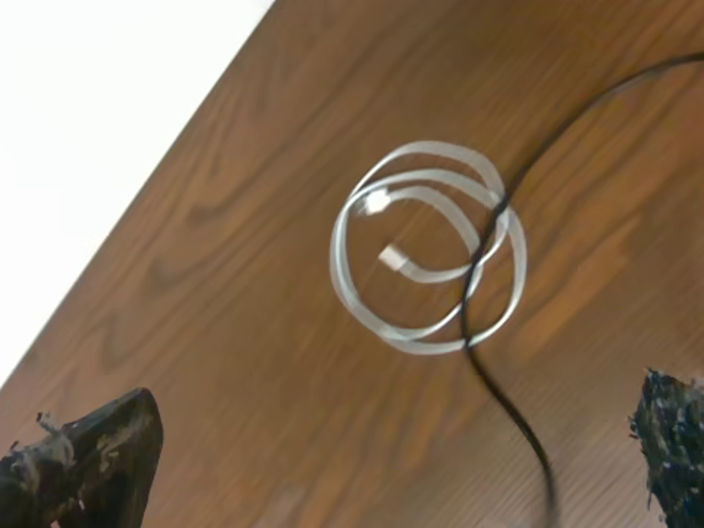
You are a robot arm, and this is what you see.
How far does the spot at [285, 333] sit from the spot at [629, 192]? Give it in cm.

27.1 centimetres

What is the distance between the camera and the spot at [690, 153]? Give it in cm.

27.3 centimetres

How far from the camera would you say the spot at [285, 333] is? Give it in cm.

39.2 centimetres

